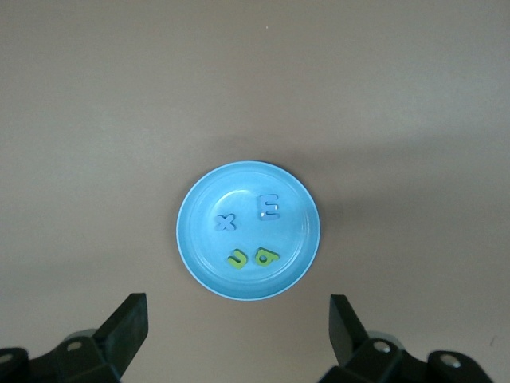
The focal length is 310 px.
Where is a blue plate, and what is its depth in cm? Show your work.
Pixel: (249, 225)
Opposite edges: (184, 199), (311, 262)
Apparent size = √((311 - 184)² + (262 - 199)²) = 142 px
True size ≈ 19.8 cm
Distance from the camera = focal length × true size / apparent size = 310 × 19.8 / 142 = 43.2 cm
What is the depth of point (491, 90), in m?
0.444
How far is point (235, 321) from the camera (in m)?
0.477
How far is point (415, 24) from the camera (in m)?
0.426
